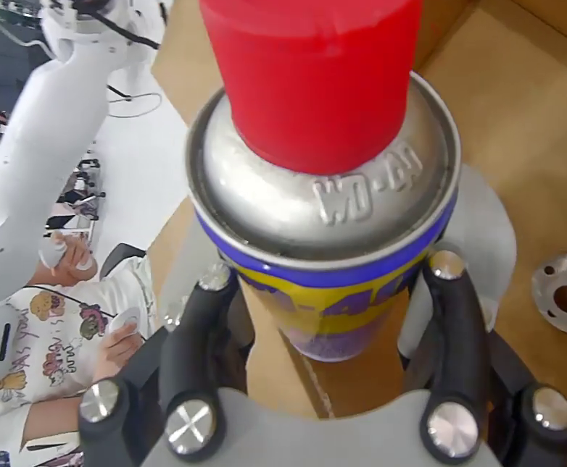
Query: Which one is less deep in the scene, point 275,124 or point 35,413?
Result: point 275,124
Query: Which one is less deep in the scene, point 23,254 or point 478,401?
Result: point 478,401
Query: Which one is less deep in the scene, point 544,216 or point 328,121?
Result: point 328,121
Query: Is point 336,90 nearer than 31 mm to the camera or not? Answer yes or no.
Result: no
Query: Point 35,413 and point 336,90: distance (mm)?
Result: around 1058 mm
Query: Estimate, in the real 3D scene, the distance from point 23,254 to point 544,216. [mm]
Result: around 572 mm
